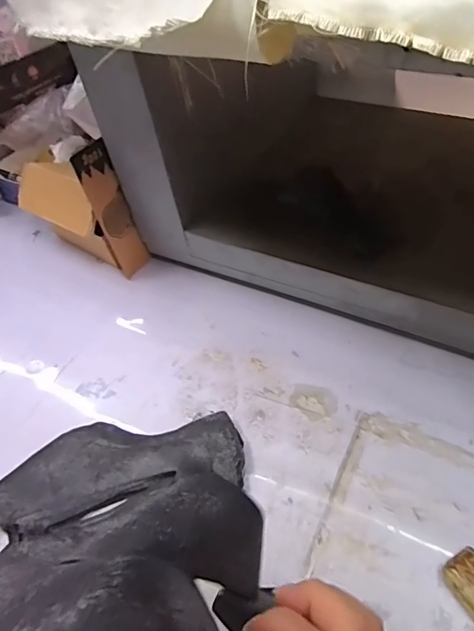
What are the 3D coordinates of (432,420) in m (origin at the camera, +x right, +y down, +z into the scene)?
(0.236, 0.126, 0.507)

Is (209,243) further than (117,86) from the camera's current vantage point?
Yes

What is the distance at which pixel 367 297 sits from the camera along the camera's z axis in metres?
0.568

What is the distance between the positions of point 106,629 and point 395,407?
450mm

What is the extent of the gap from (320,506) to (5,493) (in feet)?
1.104

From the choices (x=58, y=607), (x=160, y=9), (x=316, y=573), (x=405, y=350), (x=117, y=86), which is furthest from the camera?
(x=405, y=350)

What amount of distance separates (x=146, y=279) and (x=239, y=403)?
0.286 metres

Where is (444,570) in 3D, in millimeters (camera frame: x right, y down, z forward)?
(195, 237, 400)

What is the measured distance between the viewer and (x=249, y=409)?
55.3 centimetres

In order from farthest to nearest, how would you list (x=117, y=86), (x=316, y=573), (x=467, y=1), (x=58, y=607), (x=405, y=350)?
(x=405, y=350)
(x=117, y=86)
(x=316, y=573)
(x=467, y=1)
(x=58, y=607)

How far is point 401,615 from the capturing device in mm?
396

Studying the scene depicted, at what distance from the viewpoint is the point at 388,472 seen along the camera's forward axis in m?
0.476

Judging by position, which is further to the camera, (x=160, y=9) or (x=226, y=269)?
(x=226, y=269)

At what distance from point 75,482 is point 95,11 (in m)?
0.462

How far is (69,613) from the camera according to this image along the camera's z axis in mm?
144

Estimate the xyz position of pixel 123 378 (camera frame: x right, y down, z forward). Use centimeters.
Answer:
(-14.7, 8.2, 61.6)

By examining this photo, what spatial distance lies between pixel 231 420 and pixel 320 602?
0.986 feet

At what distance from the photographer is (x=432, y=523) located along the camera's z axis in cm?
43.7

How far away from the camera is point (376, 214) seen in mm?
606

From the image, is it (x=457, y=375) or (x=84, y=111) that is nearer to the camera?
(x=457, y=375)

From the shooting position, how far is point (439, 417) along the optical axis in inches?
20.01

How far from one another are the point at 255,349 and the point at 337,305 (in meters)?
0.128

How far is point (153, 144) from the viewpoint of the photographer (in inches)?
22.48
